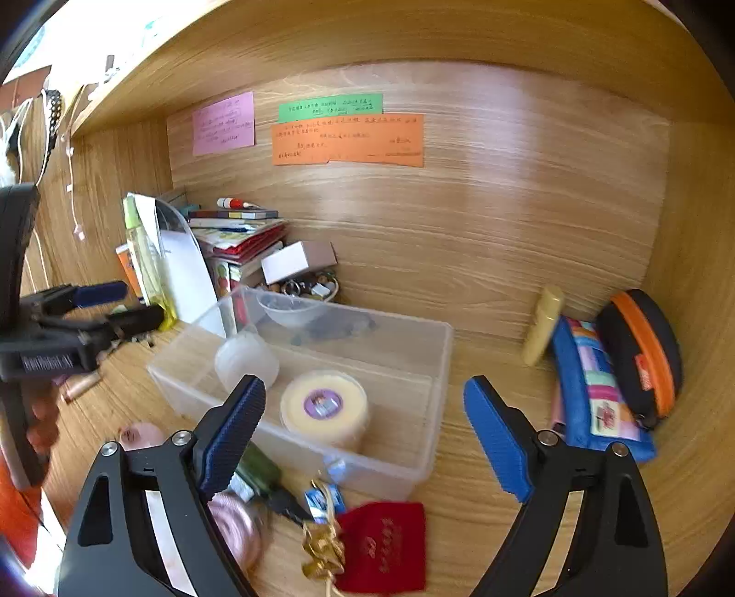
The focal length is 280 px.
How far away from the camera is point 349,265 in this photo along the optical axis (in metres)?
0.393

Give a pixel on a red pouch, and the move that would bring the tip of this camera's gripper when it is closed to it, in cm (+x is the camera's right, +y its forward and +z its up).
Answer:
[383, 546], offset (1.4, 1.6, -13.2)

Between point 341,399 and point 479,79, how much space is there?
34.2 cm

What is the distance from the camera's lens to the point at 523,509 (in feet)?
0.146

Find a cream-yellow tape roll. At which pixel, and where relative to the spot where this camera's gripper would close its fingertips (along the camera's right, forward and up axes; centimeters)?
(324, 408), offset (-2.9, 6.9, -3.9)

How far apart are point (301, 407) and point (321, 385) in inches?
0.99

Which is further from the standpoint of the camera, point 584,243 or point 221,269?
point 221,269

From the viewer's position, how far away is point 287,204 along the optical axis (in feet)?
1.245

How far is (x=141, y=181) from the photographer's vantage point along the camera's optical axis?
361mm

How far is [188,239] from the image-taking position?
0.960ft

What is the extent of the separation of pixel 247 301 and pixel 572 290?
0.415 meters

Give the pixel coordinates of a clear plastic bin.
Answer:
(432, 367)

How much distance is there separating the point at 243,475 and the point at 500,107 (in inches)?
16.13

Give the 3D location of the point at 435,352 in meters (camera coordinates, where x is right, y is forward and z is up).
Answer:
(0.076, 0.286, -0.049)

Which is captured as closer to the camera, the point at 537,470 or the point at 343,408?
the point at 537,470

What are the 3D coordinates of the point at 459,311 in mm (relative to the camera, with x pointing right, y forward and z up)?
(129, 365, -8)

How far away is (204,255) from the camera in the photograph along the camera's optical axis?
1.026 ft

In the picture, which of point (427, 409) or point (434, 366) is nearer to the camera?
point (427, 409)

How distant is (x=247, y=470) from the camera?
0.545 feet

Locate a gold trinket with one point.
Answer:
(321, 551)

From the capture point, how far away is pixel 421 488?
19.8 cm
